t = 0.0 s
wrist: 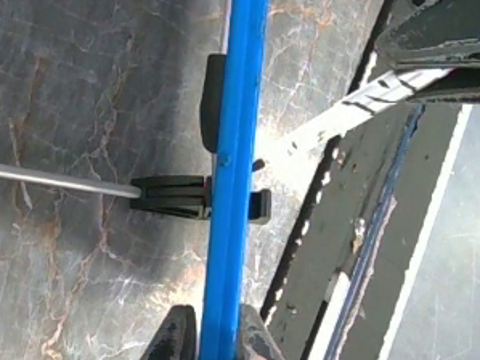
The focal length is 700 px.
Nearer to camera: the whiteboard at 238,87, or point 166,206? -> the whiteboard at 238,87
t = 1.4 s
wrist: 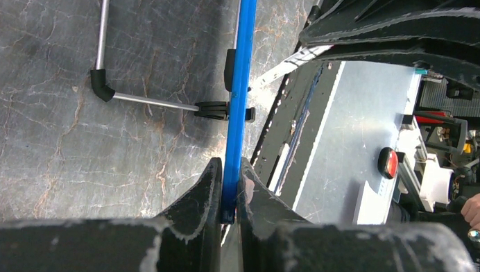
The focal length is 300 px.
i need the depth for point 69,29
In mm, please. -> 208 millimeters
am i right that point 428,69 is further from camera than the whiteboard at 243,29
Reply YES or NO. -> YES
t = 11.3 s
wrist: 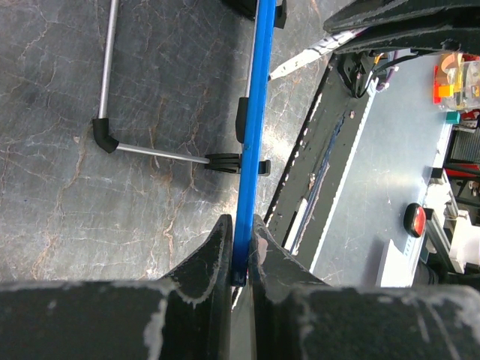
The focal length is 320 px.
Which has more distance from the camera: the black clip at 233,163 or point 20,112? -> the black clip at 233,163
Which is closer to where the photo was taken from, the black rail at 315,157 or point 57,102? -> point 57,102
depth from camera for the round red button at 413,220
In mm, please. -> 667 millimeters
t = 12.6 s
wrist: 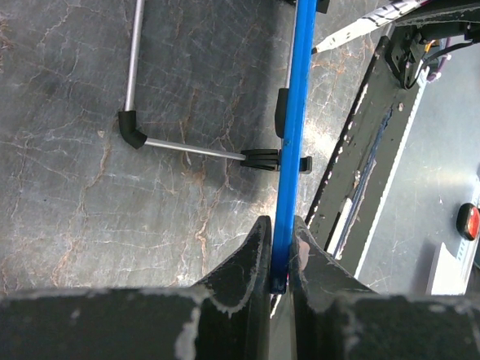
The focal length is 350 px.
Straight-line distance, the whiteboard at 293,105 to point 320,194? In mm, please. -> 279 millimeters
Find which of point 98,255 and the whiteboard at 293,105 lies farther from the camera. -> point 98,255
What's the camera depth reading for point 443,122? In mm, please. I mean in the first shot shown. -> 505 millimeters
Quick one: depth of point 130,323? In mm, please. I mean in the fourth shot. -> 36 millimeters
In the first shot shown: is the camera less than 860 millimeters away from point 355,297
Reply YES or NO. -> YES
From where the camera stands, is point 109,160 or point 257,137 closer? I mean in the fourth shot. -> point 109,160
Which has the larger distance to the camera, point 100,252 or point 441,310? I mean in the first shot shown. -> point 441,310
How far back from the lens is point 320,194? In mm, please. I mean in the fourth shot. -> 375 millimeters
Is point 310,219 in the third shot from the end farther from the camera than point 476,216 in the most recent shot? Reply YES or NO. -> NO
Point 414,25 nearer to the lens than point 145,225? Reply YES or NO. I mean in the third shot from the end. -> NO
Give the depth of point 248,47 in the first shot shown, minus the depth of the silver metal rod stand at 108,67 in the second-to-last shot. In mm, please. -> -121 millimeters
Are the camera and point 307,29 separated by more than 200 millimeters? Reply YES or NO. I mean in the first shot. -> YES
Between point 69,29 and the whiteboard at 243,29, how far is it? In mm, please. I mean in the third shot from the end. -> 163 millimeters
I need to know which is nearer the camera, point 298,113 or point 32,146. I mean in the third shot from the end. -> point 32,146
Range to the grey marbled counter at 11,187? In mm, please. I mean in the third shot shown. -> 199 millimeters
